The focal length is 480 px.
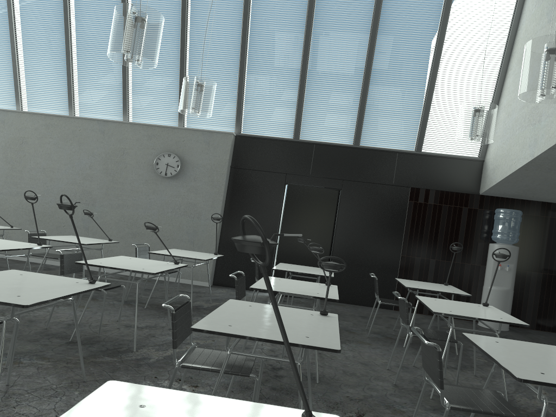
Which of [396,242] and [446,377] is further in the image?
[396,242]

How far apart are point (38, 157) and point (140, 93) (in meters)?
2.05

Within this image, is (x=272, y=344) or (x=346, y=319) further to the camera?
(x=346, y=319)

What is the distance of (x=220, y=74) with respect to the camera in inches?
310

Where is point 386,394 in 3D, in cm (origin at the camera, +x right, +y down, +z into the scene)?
(82, 141, 364)

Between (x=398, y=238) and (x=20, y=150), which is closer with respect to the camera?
(x=398, y=238)

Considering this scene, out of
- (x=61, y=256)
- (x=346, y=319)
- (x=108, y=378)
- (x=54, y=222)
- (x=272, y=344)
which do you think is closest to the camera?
(x=108, y=378)

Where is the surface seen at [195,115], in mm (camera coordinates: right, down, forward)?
(-936, -1053, 5446)

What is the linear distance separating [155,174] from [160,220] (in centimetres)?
76

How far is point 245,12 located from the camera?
7512 mm

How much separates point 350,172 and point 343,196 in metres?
0.40

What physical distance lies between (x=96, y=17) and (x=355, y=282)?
238 inches

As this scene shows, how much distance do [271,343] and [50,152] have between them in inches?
222

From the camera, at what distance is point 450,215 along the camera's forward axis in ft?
24.9

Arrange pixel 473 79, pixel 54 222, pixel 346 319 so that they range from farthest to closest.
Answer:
pixel 54 222 → pixel 473 79 → pixel 346 319

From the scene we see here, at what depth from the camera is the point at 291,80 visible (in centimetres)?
771

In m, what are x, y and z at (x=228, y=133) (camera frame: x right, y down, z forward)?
(-0.80, -1.22, 7.87)

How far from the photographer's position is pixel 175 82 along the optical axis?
26.3ft

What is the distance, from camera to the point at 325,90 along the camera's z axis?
7.70m

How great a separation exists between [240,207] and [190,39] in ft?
9.27

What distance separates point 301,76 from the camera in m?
7.65

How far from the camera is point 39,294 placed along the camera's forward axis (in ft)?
8.41

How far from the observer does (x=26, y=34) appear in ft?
26.7
